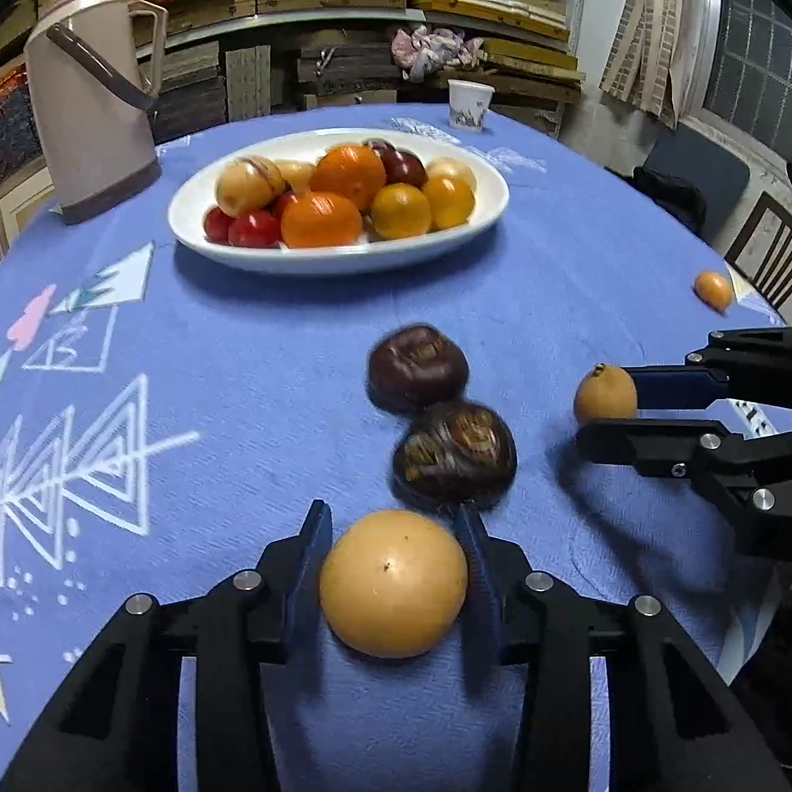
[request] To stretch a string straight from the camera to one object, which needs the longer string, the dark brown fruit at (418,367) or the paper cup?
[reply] the paper cup
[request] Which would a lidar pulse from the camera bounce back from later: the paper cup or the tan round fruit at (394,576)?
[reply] the paper cup
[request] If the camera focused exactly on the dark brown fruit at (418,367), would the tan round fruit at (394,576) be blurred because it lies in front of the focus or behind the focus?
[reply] in front of the focus
